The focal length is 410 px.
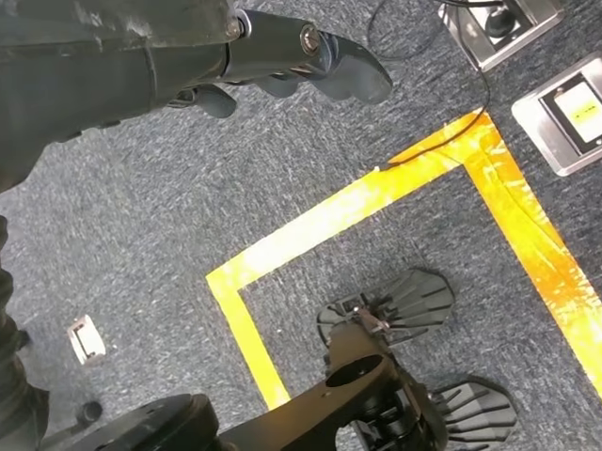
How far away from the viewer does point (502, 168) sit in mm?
572

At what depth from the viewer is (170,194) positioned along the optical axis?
2.804 feet

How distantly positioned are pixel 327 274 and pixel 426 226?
187 millimetres

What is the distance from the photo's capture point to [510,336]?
589 mm

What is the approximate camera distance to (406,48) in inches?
24.06

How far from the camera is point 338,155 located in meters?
0.678

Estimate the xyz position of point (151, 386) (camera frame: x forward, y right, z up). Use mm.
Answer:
(943, -352, -380)

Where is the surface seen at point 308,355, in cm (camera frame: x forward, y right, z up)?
(74.5, 1.2, -23.8)

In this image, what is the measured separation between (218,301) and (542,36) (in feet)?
2.285

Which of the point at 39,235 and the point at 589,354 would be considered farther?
the point at 39,235

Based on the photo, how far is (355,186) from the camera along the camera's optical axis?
0.669 metres

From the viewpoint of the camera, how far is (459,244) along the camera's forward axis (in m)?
0.607

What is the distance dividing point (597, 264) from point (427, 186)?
0.789 feet

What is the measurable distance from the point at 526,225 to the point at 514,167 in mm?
81

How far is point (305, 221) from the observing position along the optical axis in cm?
71.6

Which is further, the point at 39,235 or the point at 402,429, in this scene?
the point at 39,235

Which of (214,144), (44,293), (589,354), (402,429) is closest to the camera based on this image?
(402,429)

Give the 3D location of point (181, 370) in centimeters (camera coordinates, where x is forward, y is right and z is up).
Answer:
(89.9, -26.9, -32.5)

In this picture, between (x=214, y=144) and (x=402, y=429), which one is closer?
(x=402, y=429)

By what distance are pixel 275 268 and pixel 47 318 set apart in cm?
75.8

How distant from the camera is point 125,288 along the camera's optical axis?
0.945 m

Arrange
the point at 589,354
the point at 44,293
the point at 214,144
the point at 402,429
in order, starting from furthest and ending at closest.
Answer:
the point at 44,293
the point at 214,144
the point at 589,354
the point at 402,429

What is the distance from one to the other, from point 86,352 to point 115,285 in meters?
0.238
